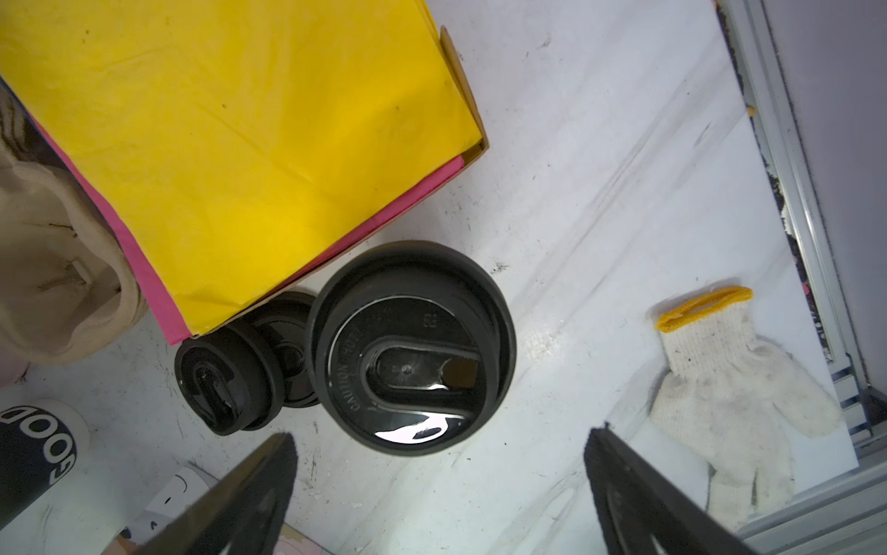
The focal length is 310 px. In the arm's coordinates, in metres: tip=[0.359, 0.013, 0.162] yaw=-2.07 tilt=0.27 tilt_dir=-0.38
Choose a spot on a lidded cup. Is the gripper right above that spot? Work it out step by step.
Lidded cup: at (412, 350)
Spot straight below the gripper: (442, 393)
Gap right in the image ≈ -0.012 m
Gap up in the image ≈ 0.017 m
Image right, in the arm's axes = (cos(yaw), sin(yaw)) = (cos(-2.07), sin(-2.07)) = (-0.479, -0.878)
Image up, in the arm's axes = (-sin(yaw), cos(yaw)) = (0.878, -0.479)
Move = gap right * image right + gap up * image up = -0.012 * (-0.479, -0.878) + 0.017 * (0.878, -0.479) = (0.021, 0.002) m
Target = tip + move = (0.359, 0.013) + (0.021, 0.002) = (0.380, 0.015) m
Distance to move = sqrt(0.021^2 + 0.002^2) = 0.021 m
Lined up (within 0.02 m)? 0.021 >= 0.02, so no
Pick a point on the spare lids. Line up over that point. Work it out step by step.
Spare lids: at (241, 380)
Spot straight below the gripper: (442, 393)
Gap right in the image ≈ -0.139 m
Gap up in the image ≈ -0.040 m (measured in the arm's xy plane; from this camera angle, the point appears above the landing spot)
Image right, in the arm's axes = (cos(yaw), sin(yaw)) = (cos(-2.07), sin(-2.07)) = (-0.479, -0.878)
Image up, in the arm's axes = (-sin(yaw), cos(yaw)) = (0.878, -0.479)
Move = gap right * image right + gap up * image up = -0.139 * (-0.479, -0.878) + (-0.040) * (0.878, -0.479) = (0.031, 0.141) m
Target = tip + move = (0.359, 0.013) + (0.031, 0.141) = (0.390, 0.154) m
Distance to move = sqrt(0.031^2 + 0.141^2) = 0.144 m
Lined up to begin with (within 0.02 m)? 0.144 >= 0.02, so no
